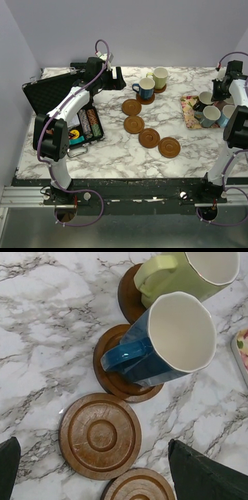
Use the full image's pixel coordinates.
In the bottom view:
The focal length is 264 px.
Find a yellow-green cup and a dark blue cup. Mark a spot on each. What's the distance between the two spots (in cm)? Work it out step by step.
Yellow-green cup: pixel (190, 269), depth ≈ 27.6 cm
Dark blue cup: pixel (170, 339), depth ≈ 26.3 cm
Gap in the image plane ≈ 8.3 cm
Depth gap = 27.6 − 26.3 = 1.3 cm
Straight-line distance = √(gap in the image plane² + depth gap²) = √(8.3² + 1.3²) = 8.4 cm
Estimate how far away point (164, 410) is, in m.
0.383
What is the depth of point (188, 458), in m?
0.116
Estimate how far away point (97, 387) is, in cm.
34.9
